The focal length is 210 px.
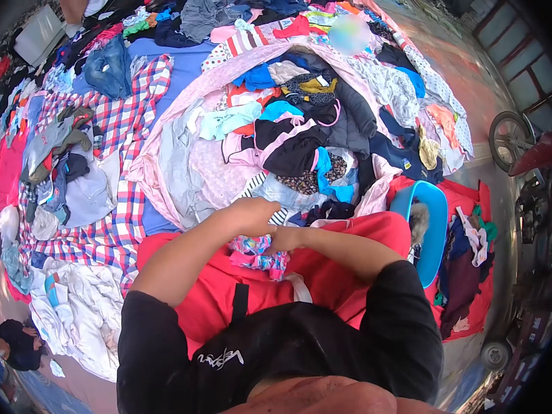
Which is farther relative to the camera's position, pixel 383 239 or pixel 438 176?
pixel 438 176

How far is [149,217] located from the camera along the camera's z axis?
83.8 cm

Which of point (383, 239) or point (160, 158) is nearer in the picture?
point (383, 239)

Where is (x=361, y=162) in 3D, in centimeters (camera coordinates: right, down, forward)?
(39.4, -20.0, 90.0)

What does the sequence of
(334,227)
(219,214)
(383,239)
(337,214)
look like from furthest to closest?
(337,214) > (334,227) > (383,239) > (219,214)

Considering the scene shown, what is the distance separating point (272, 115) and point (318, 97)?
24.1cm

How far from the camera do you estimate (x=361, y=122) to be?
85.2 centimetres

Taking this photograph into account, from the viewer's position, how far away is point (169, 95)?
0.986 meters

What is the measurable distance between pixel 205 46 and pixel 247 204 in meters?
1.238

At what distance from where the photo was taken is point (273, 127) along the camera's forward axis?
2.848 ft

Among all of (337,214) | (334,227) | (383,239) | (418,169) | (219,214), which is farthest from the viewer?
(418,169)

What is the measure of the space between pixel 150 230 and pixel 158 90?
2.505 feet

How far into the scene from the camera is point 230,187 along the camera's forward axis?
2.993ft

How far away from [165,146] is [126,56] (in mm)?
909

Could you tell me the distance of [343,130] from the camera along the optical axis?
0.878 m

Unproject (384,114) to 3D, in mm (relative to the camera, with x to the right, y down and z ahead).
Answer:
(634, -512, 1015)

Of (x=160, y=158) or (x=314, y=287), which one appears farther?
(x=160, y=158)

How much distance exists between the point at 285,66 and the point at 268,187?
59.5cm

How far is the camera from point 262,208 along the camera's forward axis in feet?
1.395

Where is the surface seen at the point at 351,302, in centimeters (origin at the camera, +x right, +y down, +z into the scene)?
(19.1, 23.9, 46.8)

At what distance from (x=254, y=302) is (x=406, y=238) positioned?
412 mm

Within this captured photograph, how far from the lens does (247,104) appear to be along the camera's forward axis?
94.3 cm

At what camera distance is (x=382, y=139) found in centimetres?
91.3
